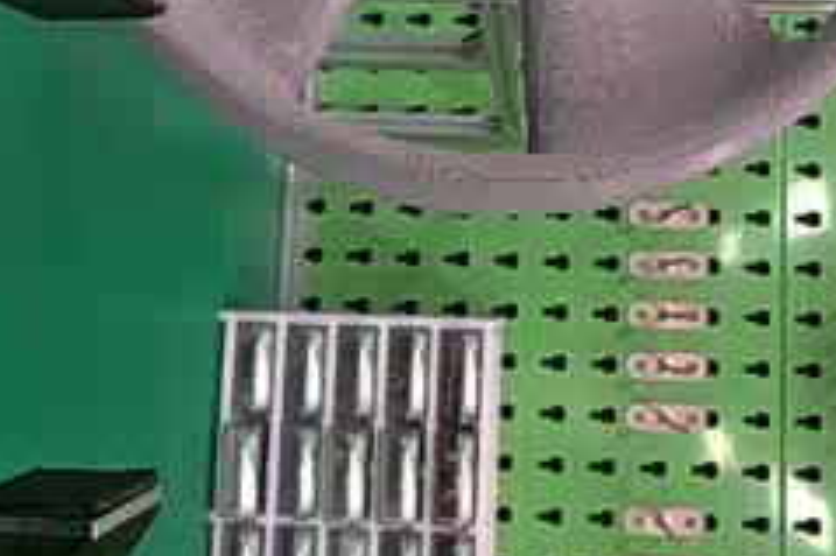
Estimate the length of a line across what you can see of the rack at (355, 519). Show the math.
Physical span ≈ 21.7 cm
Edge pixels: (215, 483), (491, 492)
Apparent span = √((491 − 215)² + (492 − 483)²) = 276 px
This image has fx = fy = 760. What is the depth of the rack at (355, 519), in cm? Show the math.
Distance = focal length × physical span ÷ apparent span = 760 × 21.7 ÷ 276 = 59.8 cm
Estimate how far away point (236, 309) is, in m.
0.651
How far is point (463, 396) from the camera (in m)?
0.596
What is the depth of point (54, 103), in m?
0.404
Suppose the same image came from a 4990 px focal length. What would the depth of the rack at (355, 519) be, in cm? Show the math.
Distance = focal length × physical span ÷ apparent span = 4990 × 21.7 ÷ 276 = 392.3 cm
